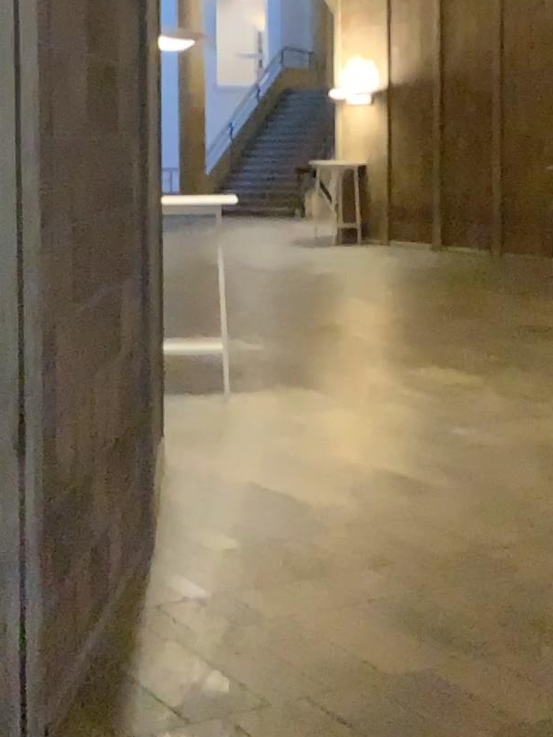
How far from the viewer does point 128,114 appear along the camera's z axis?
4713 millimetres

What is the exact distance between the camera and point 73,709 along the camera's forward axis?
401 centimetres

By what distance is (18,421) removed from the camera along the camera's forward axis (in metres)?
3.54

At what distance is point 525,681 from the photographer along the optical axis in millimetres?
4174

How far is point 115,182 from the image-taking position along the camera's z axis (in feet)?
15.3

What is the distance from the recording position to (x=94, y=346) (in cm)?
464
